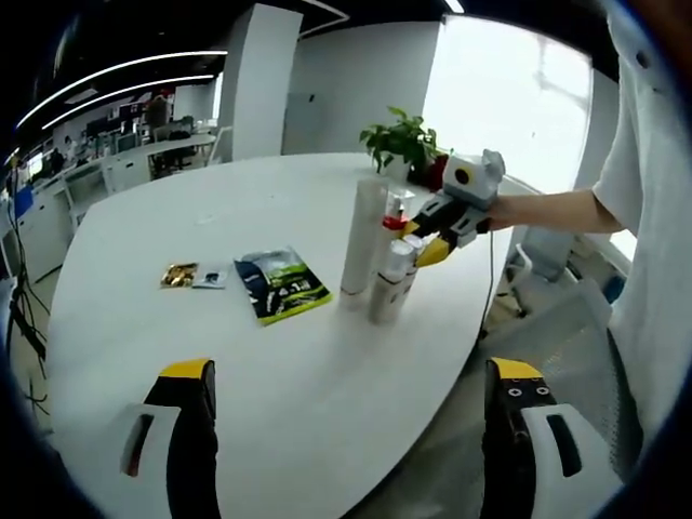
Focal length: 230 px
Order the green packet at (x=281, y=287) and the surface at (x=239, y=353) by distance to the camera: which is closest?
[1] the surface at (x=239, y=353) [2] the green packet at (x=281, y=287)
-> [1] the surface at (x=239, y=353)
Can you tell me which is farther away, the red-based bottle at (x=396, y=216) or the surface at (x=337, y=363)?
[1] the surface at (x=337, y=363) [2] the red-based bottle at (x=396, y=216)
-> [2] the red-based bottle at (x=396, y=216)
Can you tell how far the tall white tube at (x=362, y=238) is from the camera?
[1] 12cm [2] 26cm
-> [2] 26cm
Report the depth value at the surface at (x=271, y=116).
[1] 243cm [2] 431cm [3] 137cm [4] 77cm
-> [1] 243cm
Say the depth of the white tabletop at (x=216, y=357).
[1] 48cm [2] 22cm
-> [2] 22cm
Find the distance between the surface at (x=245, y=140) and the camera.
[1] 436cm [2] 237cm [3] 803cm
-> [2] 237cm
